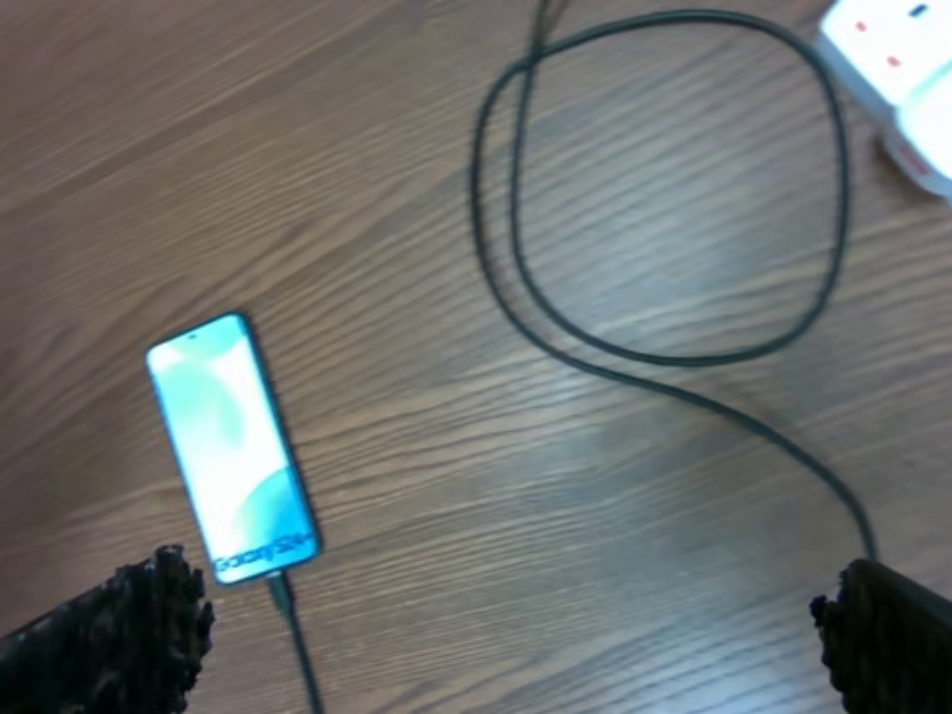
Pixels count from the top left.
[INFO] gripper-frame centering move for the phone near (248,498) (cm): left: 17.1, down: 17.0
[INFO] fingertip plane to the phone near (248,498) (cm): 24.5
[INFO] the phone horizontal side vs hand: left
